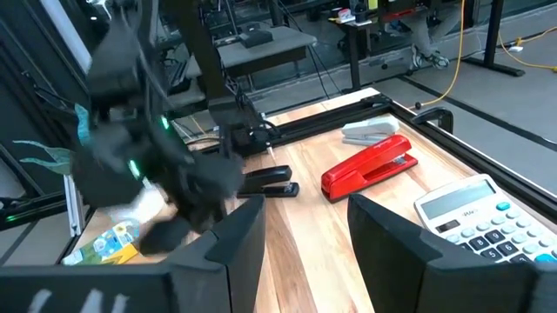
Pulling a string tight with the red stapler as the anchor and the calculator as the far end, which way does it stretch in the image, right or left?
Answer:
right
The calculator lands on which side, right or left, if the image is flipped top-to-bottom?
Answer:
right
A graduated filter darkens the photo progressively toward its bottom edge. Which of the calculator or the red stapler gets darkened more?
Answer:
the calculator
